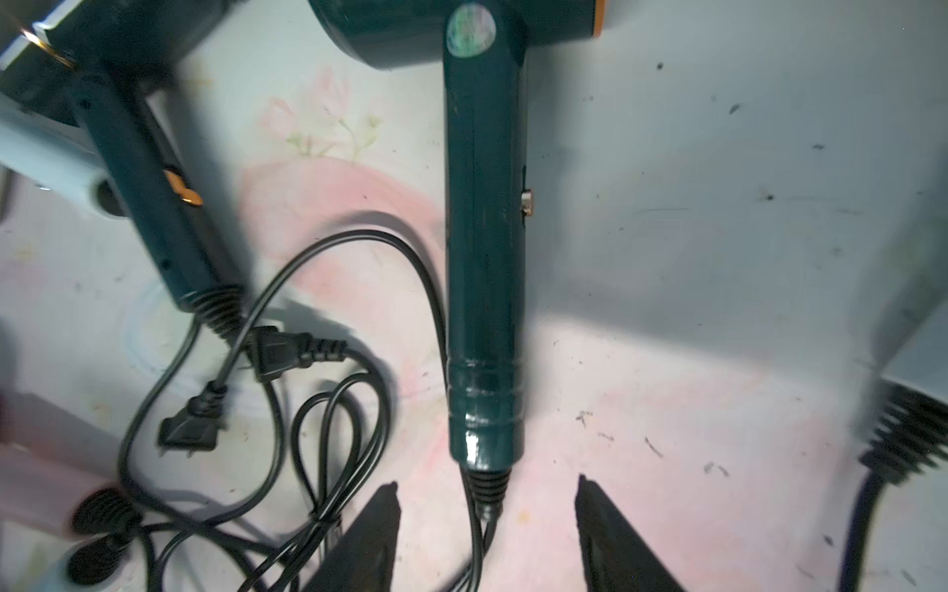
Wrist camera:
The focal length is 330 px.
[request] The black plug @ <278, 350> — how far ahead of the fingertips along the approach axis?
[reply] 8.4 centimetres
[request] Compared with the jaws, is the black plug @ <278, 350> on the left or the right?
[reply] left
